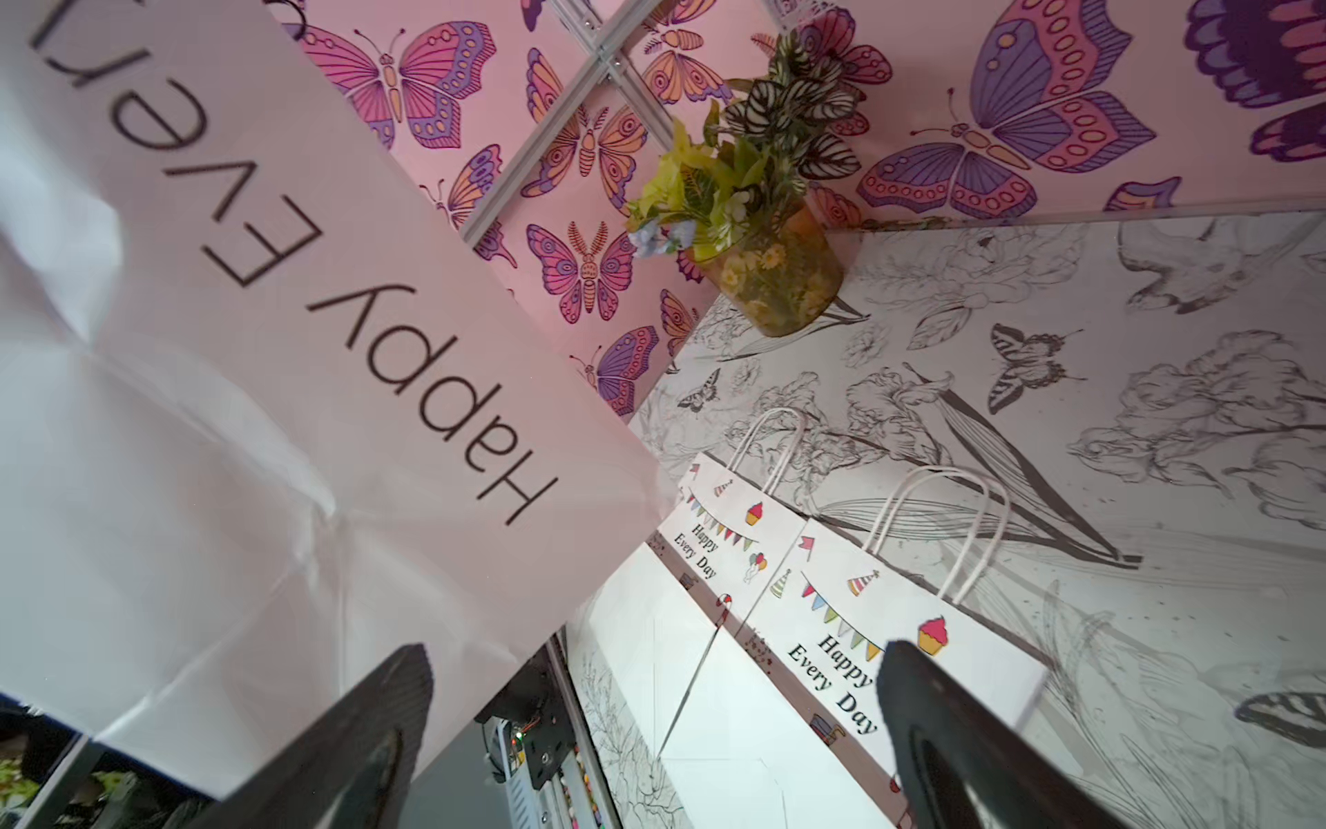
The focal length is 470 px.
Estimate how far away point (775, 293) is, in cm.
62.7
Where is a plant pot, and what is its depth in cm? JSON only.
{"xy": [780, 271], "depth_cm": 60.5}
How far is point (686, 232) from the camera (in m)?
0.600
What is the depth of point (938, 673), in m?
0.081
